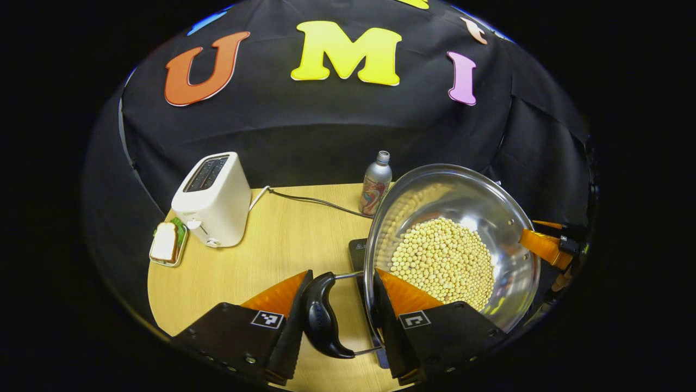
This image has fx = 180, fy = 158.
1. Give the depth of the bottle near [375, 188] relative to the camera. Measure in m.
0.338 m.
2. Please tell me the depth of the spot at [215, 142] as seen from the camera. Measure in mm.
356 mm.
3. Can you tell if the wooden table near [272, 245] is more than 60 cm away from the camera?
No.
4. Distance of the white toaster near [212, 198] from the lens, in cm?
20.4 cm.
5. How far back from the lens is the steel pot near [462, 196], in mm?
194 mm.
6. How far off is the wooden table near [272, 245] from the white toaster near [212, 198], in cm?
15.7 cm.
